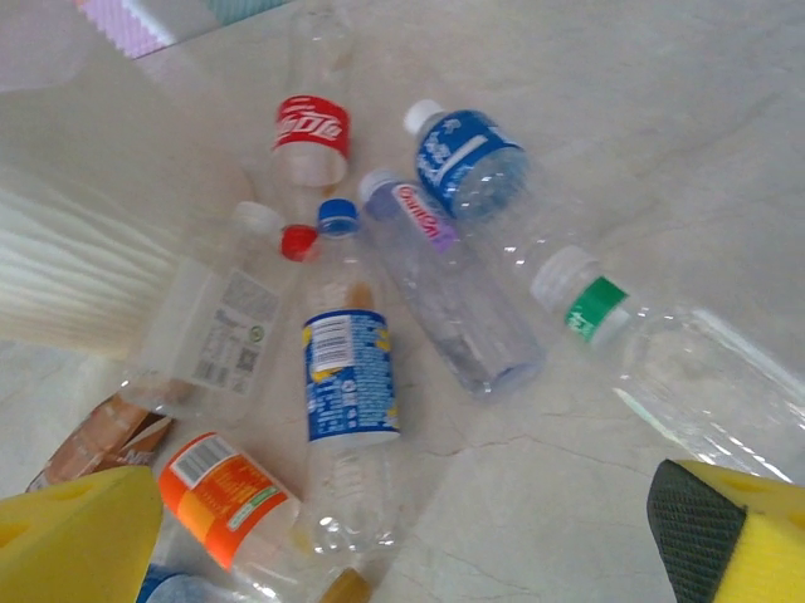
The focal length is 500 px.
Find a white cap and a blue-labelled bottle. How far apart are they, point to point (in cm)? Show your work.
White cap: at (423, 109), depth ≈ 35.3 cm
Blue-labelled bottle: at (354, 427), depth ≈ 28.3 cm
Gap across the image ≈ 21.5 cm
Depth gap = 35.3 - 28.3 = 7.0 cm
Straight-line distance = √(gap across the image² + depth gap²) = √(21.5² + 7.0²) = 22.6 cm
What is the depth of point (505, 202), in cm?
33.7
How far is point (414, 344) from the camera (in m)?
0.35
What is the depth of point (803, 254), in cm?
27.5
